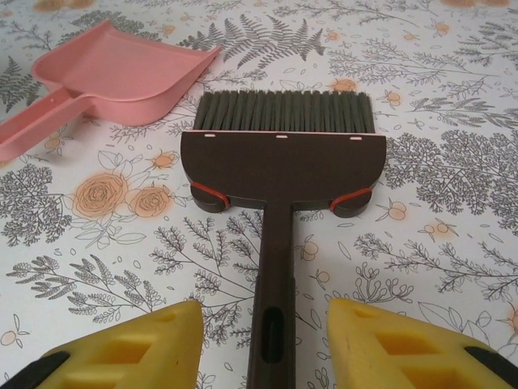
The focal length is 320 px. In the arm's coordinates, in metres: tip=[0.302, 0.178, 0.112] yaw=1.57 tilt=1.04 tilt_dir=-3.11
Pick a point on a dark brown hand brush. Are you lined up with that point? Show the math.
Dark brown hand brush: at (273, 151)
Going straight down, the gripper lands at: (271, 346)
Gap right in the picture ≈ 0.005 m
Gap up in the picture ≈ 0.124 m
Picture right, in the arm's axes = (cos(yaw), sin(yaw)) = (cos(1.57), sin(1.57)) = (0.001, 1.000)
Picture up, in the arm's axes = (-sin(yaw), cos(yaw)) = (-1.000, 0.001)
Move = gap right · picture right + gap up · picture up = 0.005 · (0.001, 1.000) + 0.124 · (-1.000, 0.001) = (-0.124, 0.005) m
New position = tip + move = (0.302, 0.178) + (-0.124, 0.005) = (0.178, 0.183) m
Distance to move = √((-0.124)² + 0.005²) = 0.124 m
Lined up (within 0.02 m)? 0.124 ≥ 0.02, so no
